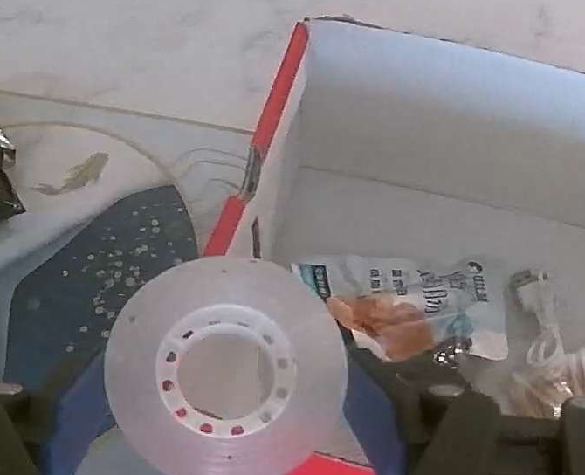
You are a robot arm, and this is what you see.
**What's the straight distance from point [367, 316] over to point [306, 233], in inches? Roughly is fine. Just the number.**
3

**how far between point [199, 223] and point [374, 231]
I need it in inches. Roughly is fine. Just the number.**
4

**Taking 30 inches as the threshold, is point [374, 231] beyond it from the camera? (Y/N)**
N

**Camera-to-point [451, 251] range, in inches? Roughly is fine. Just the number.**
16

